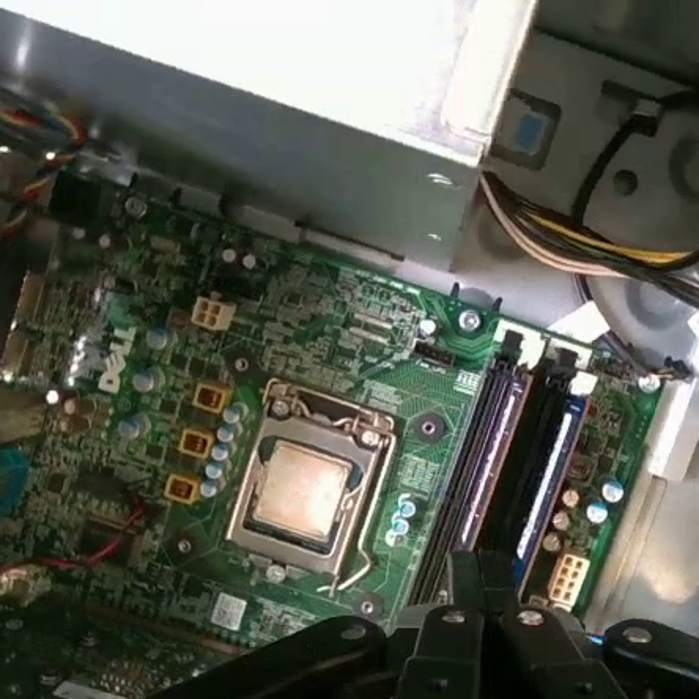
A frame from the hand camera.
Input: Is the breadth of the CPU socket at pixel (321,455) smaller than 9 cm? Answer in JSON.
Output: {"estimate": true}
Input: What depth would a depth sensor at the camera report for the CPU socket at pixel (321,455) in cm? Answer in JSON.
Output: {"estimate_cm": 23.5}
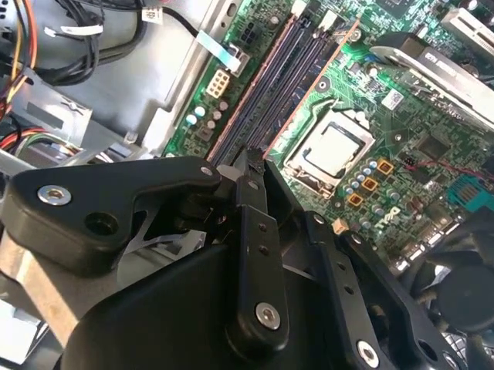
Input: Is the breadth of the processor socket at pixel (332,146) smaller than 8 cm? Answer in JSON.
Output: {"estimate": true}
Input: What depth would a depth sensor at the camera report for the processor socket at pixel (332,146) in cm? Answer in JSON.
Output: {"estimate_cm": 24.8}
